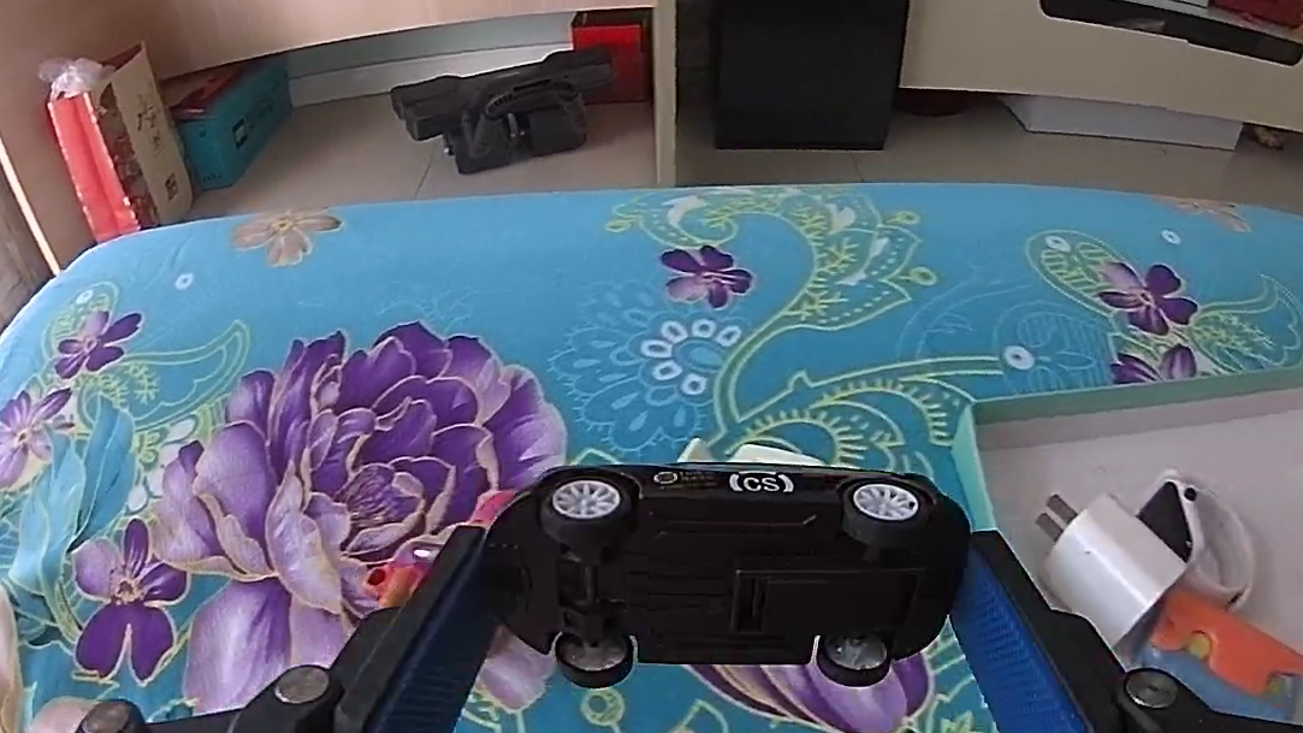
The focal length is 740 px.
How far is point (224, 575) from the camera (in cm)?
23.5
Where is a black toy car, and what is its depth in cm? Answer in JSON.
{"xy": [709, 562], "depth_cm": 10.0}
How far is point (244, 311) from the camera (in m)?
0.348
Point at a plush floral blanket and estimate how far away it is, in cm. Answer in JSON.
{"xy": [214, 448], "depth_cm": 28.0}
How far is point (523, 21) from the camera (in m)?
1.456
